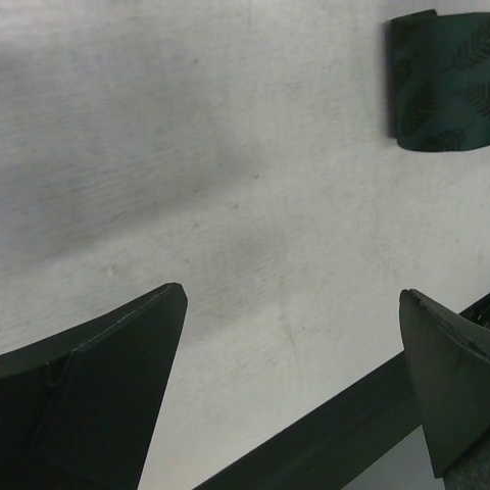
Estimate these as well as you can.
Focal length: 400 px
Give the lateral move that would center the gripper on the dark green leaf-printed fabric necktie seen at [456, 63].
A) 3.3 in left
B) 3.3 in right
B
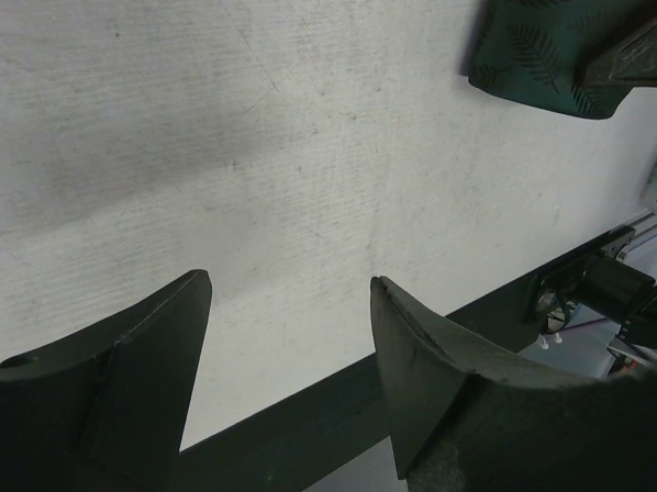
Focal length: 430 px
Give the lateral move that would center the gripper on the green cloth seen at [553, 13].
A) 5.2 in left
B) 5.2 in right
B
